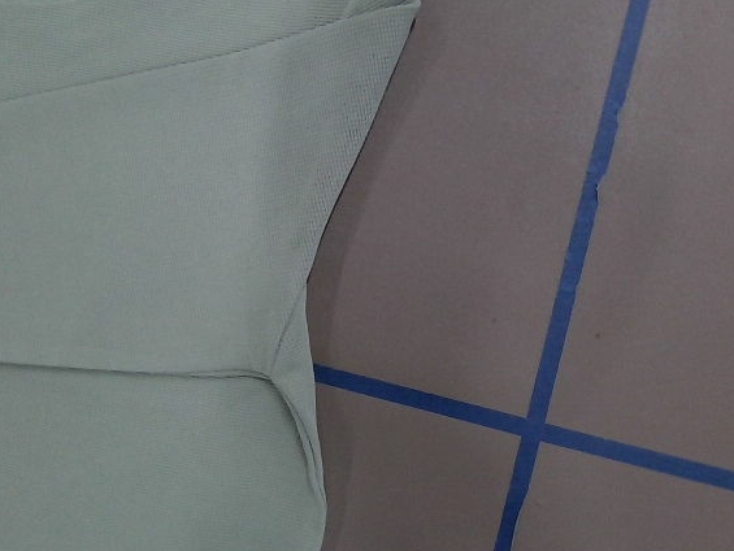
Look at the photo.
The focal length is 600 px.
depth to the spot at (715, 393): 306 mm
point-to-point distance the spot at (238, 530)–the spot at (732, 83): 362 mm
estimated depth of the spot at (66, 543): 357 mm
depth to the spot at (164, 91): 359 mm
